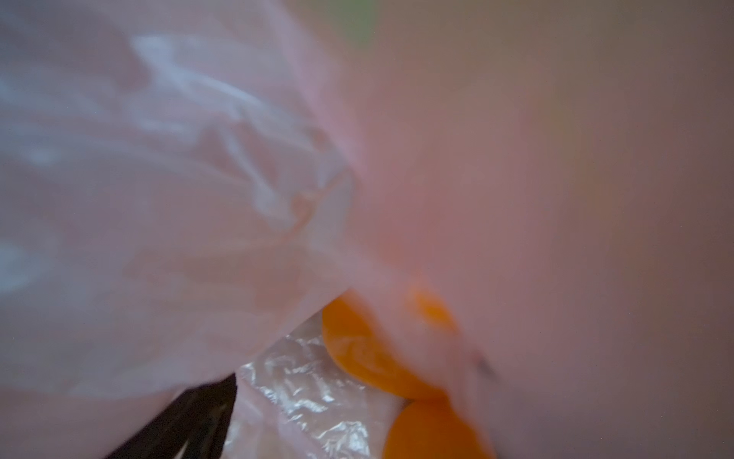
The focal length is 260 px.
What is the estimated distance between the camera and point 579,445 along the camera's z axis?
0.434 ft

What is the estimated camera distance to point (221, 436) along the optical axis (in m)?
0.084

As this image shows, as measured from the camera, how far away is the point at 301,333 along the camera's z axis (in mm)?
160

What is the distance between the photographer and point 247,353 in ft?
0.529

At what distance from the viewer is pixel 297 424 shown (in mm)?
146

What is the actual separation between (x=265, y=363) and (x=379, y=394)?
0.071 m

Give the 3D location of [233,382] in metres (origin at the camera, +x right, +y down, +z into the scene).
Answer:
(-0.045, 0.052, 0.091)

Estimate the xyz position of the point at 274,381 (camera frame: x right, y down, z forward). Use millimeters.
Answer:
(-51, 86, 154)

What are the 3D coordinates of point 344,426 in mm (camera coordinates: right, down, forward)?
(-9, 104, 143)

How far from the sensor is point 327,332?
15.5cm

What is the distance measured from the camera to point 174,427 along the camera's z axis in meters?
0.065

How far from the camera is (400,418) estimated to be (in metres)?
0.140

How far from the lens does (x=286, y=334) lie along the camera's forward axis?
161 millimetres
